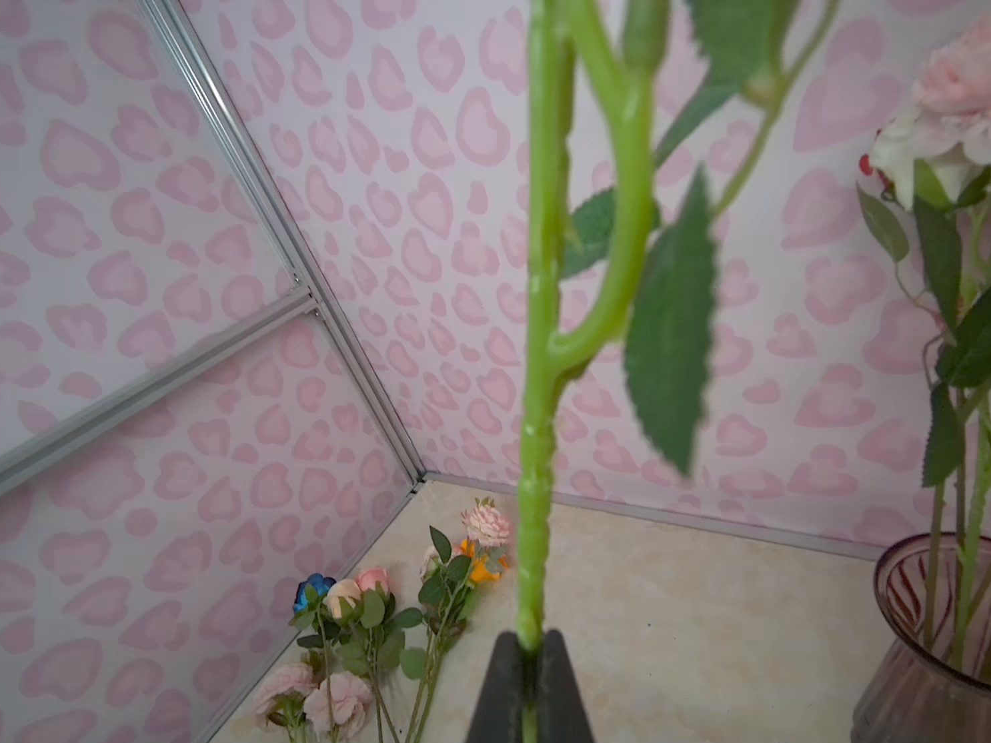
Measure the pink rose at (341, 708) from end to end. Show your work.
Actual size: about 6.8 cm
Edge pixels: (320, 684), (359, 729)
Size in pixels = sqrt((359 - 320)^2 + (729 - 684)^2) = 60 px
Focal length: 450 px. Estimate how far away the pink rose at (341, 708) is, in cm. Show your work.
Distance from the camera = focal length * actual size / size in pixels = 450 * 6.8 / 60 = 51.0 cm
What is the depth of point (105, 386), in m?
0.569
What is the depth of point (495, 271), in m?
0.591
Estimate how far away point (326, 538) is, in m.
0.820
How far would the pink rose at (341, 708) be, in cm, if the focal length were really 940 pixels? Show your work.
Distance from the camera = focal length * actual size / size in pixels = 940 * 6.8 / 60 = 106.5 cm
